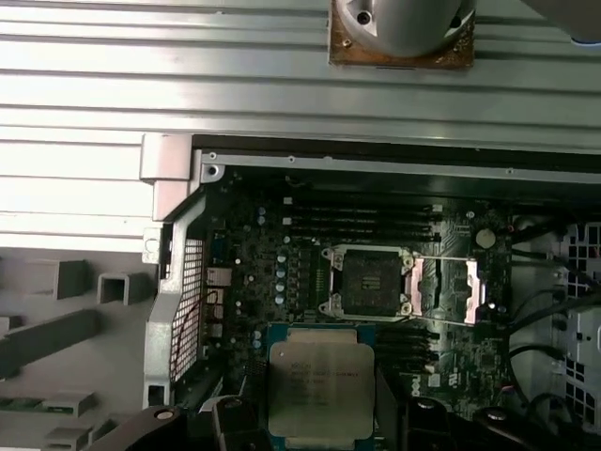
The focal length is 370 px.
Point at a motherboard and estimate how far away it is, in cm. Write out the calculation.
Position in the image: (414, 267)
Endpoints: (207, 286), (506, 312)
Apparent size = √((506 − 207)² + (312 − 286)²) = 300 px
True size ≈ 29.9 cm
Depth = focal length × true size ÷ apparent size = 370 × 29.9 ÷ 300 = 36.9 cm
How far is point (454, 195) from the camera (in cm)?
37.1
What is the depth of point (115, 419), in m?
0.380
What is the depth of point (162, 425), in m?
0.096
